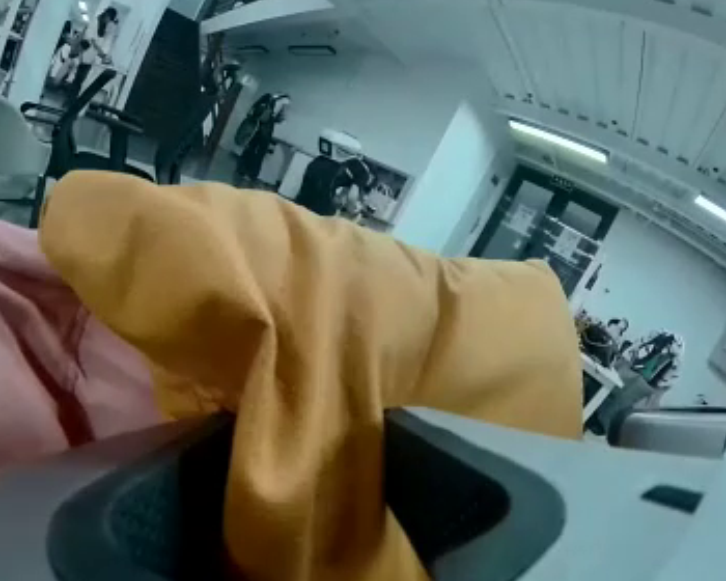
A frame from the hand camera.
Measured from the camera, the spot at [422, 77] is 3.45 m away.
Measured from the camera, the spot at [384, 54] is 3.70 m away.
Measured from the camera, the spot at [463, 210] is 4.63 m away.
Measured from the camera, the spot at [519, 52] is 2.52 m away.
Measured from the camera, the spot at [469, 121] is 3.55 m away.
